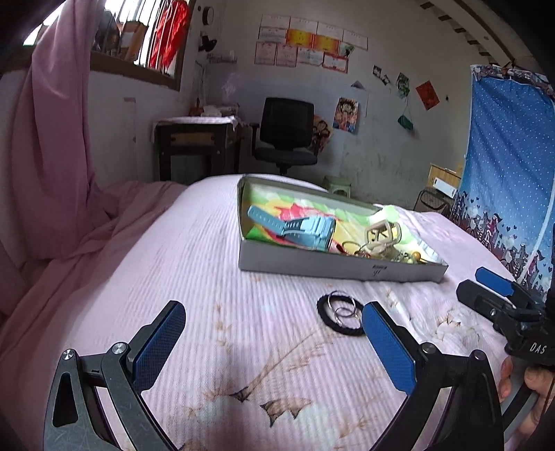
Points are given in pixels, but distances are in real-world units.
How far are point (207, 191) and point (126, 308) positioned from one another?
34.0cm

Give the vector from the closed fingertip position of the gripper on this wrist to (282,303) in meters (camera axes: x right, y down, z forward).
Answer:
(0.007, 0.018, 0.050)

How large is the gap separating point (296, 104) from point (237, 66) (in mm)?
735

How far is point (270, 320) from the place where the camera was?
16.1 centimetres

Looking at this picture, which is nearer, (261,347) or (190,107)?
(261,347)

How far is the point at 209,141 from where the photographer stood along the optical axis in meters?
0.925

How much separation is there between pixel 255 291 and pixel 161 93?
1201 mm

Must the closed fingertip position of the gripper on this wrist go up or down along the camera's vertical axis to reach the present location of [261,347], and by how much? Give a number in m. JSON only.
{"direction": "down", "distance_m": 0.039}

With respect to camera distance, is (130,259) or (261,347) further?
(130,259)

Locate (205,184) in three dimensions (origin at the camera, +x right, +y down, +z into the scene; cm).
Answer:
(-17.4, -14.8, 51.2)

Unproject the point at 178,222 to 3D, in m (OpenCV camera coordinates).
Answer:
(-0.145, -0.030, 0.299)

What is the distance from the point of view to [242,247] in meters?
0.200

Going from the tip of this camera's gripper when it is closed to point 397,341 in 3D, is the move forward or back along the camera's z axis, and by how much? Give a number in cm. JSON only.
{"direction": "back", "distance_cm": 6.1}

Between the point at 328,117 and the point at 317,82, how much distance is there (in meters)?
0.399

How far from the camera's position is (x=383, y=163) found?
2.128 metres

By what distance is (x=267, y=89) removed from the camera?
169.7cm

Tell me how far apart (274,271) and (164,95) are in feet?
3.996

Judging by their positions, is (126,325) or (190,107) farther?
(190,107)

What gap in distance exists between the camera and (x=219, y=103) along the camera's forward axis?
1.713 metres

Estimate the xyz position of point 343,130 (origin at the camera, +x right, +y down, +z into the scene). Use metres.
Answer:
(0.733, -1.177, 1.952)

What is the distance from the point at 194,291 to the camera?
176 mm

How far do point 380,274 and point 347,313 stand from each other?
0.093 meters

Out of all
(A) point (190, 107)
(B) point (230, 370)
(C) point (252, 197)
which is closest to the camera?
(B) point (230, 370)

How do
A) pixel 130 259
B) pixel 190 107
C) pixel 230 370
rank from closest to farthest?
1. pixel 230 370
2. pixel 130 259
3. pixel 190 107

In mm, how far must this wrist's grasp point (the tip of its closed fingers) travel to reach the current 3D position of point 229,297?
60

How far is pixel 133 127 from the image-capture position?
2.190ft

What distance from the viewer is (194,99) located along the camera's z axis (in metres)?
1.308
